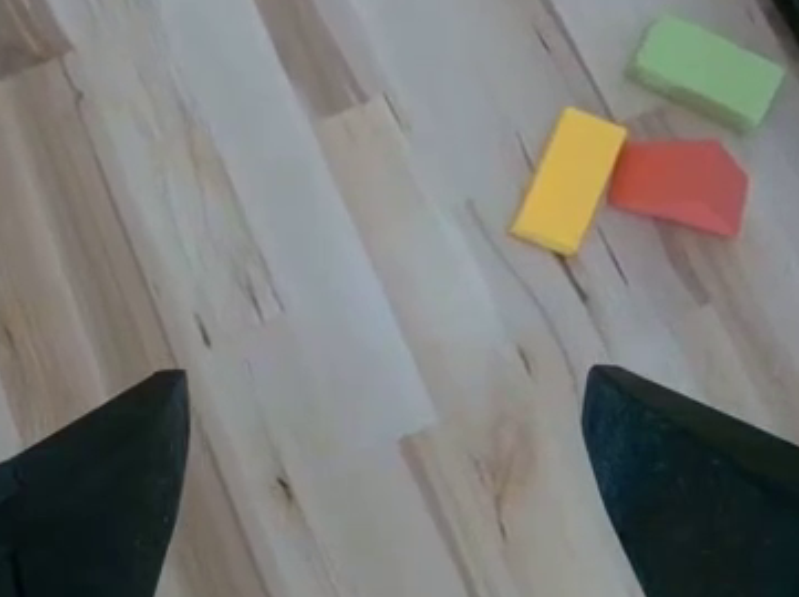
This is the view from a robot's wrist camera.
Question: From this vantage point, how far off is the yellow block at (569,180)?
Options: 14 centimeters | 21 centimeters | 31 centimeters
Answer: 31 centimeters

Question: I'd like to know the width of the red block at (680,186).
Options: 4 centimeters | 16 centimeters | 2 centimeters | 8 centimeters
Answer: 4 centimeters

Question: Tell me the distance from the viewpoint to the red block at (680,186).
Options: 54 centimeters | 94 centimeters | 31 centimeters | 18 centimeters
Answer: 31 centimeters

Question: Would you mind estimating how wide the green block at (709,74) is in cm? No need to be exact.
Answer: 3 centimeters

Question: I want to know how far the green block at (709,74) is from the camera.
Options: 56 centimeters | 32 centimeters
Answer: 32 centimeters

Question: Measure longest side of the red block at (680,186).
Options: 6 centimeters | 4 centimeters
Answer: 6 centimeters

